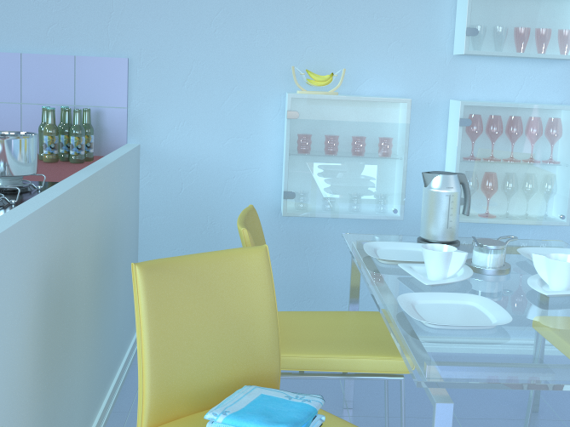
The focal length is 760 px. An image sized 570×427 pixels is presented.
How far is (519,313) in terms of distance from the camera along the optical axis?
1689mm

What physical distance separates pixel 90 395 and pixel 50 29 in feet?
4.51

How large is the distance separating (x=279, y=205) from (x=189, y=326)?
136 centimetres

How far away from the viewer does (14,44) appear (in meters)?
2.78

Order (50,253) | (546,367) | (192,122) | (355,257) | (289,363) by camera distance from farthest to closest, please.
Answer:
(192,122) > (355,257) > (289,363) > (50,253) > (546,367)

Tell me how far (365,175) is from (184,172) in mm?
692

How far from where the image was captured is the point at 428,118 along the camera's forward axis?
2.89 m

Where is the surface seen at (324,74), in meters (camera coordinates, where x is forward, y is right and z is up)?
(2.84, 0.15, 0.53)

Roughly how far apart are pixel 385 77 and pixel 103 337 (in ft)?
4.58

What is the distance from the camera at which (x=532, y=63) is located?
2862 millimetres

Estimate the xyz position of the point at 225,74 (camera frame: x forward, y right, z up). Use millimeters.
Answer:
(2832, -225, 526)

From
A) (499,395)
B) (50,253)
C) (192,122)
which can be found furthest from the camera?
(192,122)

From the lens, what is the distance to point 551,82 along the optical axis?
2.88 m

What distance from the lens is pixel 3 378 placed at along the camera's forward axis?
4.58ft

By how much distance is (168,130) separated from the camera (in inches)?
113

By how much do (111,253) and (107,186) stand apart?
0.76 feet

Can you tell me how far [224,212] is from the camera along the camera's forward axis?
2932 millimetres

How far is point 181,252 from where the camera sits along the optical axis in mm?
2955

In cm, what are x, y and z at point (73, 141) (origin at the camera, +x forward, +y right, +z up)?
(260, -72, 25)

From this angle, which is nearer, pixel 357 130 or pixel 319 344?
pixel 319 344

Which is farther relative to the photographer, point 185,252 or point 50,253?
point 185,252

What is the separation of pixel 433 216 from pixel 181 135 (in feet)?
3.51
